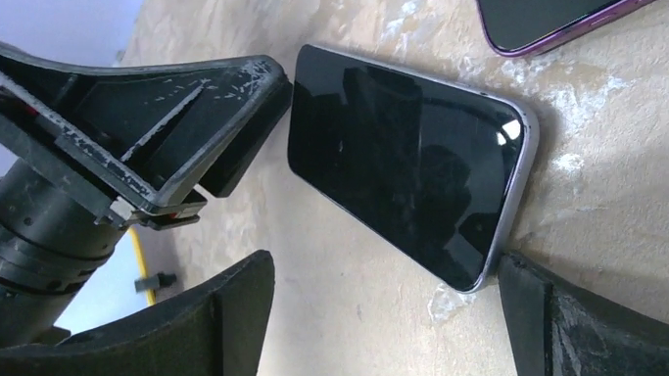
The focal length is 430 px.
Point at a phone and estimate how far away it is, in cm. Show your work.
Pixel: (412, 147)
Edges: (376, 231), (426, 76)
Size in pixels = √((426 - 376)² + (231 - 76)²) = 163 px
Real size ≈ 6.7 cm
Depth = focal length × real size / size in pixels = 430 × 6.7 / 163 = 17.7 cm
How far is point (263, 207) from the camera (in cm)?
29.1
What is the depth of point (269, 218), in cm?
28.6
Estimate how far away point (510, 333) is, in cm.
13.6
